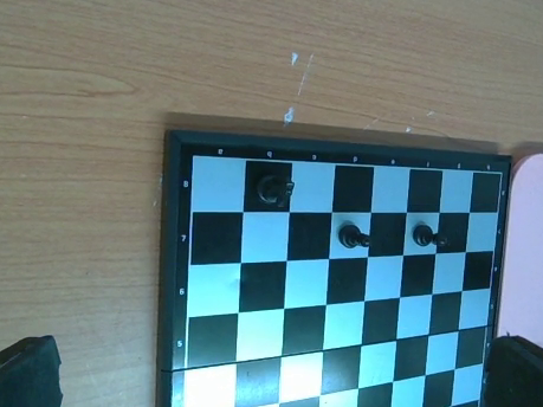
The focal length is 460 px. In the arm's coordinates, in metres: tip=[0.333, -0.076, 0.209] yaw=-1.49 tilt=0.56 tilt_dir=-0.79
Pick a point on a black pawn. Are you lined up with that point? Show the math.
Black pawn: at (349, 234)
Where the gripper would land: (131, 232)
Offset right in the image: about 0.138 m
Offset up in the image: about -0.008 m
Image right, in the arm's axes = (cos(yaw), sin(yaw)) = (cos(-1.49), sin(-1.49)) = (0.081, -0.997)
Image up, in the arm's axes = (-sin(yaw), cos(yaw)) = (0.997, 0.081)
Move = offset right * image right + offset up * image up = 0.138 * (0.081, -0.997) + (-0.008) * (0.997, 0.081) = (0.003, -0.138) m
New position = tip + move = (0.333, -0.076) + (0.003, -0.138) = (0.336, -0.214) m
Length of the move = sqrt(0.003^2 + (-0.138)^2) = 0.138 m
Lined up (within 0.02 m)? 0.138 >= 0.02, so no
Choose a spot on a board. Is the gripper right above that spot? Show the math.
Board: at (302, 341)
Where the gripper would land: (131, 232)
Offset right in the image: about 0.106 m
Offset up in the image: about -0.079 m
Image right, in the arm's axes = (cos(yaw), sin(yaw)) = (cos(-1.49), sin(-1.49)) = (0.081, -0.997)
Image up, in the arm's axes = (-sin(yaw), cos(yaw)) = (0.997, 0.081)
Move = offset right * image right + offset up * image up = 0.106 * (0.081, -0.997) + (-0.079) * (0.997, 0.081) = (-0.070, -0.112) m
New position = tip + move = (0.333, -0.076) + (-0.070, -0.112) = (0.263, -0.188) m
Length of the move = sqrt((-0.070)^2 + (-0.112)^2) = 0.132 m
Lined up (within 0.02 m)? 0.132 >= 0.02, so no
